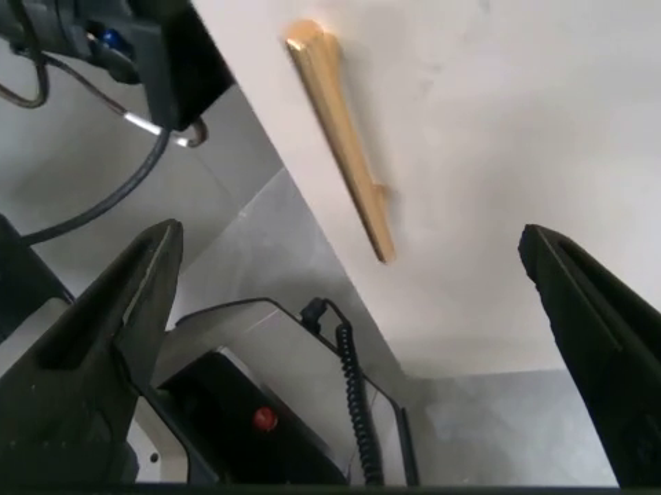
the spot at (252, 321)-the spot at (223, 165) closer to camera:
the spot at (252, 321)
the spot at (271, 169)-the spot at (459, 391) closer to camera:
the spot at (459, 391)
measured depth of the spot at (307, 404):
0.679 metres
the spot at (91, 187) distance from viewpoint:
0.765 metres
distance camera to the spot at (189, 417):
0.672 metres
